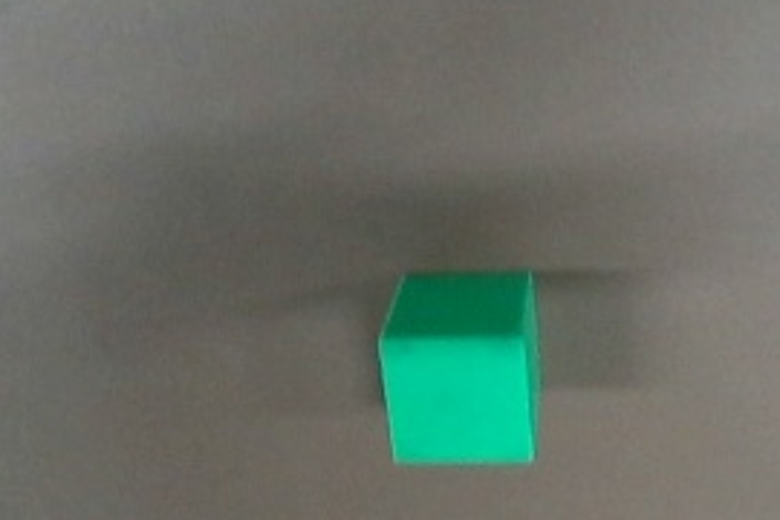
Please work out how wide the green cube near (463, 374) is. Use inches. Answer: 1.5
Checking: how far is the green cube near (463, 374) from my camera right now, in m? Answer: 0.266
